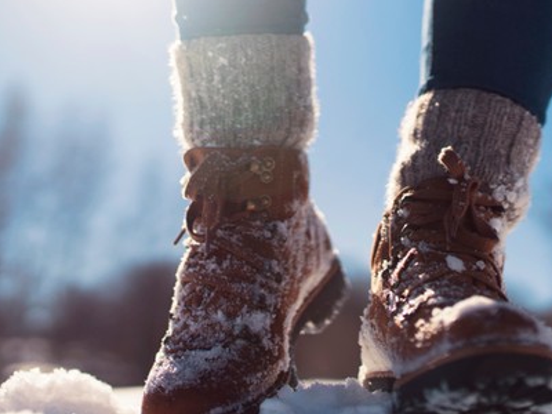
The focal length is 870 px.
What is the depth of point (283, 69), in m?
0.731
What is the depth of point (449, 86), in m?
0.664
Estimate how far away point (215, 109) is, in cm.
72.6
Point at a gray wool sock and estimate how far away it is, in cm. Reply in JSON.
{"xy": [472, 140], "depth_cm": 64.7}
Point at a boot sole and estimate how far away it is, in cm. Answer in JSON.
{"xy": [483, 388], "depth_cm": 50.1}
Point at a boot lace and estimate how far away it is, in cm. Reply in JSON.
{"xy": [447, 235], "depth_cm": 61.6}
